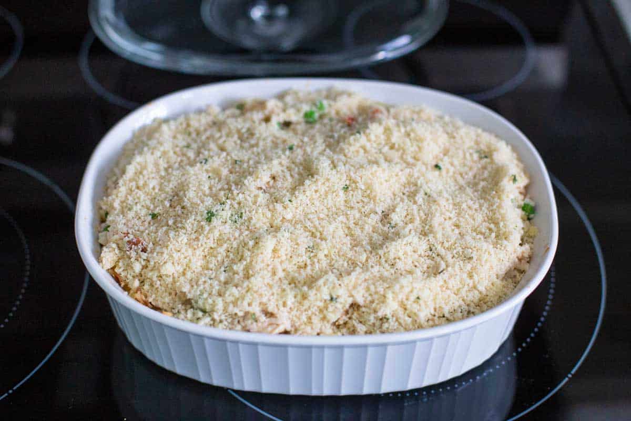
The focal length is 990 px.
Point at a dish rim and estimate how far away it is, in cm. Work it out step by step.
Position in the image: (294, 339)
Endpoints: (74, 221), (555, 248)
Size in the image = sqrt((555 - 74)^2 + (248 - 221)^2) = 482 px
Physical size ≈ 28.8 cm
Distance = focal length * physical size / size in the image = 990 * 28.8 / 482 = 59.2 cm
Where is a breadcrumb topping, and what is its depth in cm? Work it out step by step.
Position in the image: (316, 215)
Endpoints: (101, 215), (527, 218)
Size in the image = sqrt((527 - 101)^2 + (218 - 215)^2) = 426 px
Physical size ≈ 27.6 cm
Distance = focal length * physical size / size in the image = 990 * 27.6 / 426 = 64.1 cm
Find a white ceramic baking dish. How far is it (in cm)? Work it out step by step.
Position in the image: (313, 351)
Endpoints: (86, 263), (533, 287)
Size in the image = sqrt((533 - 86)^2 + (287 - 263)^2) = 448 px
Physical size ≈ 27.5 cm
Distance = focal length * physical size / size in the image = 990 * 27.5 / 448 = 60.8 cm
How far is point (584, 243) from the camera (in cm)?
74.3
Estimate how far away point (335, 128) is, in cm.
71.5
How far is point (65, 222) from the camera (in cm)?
75.1
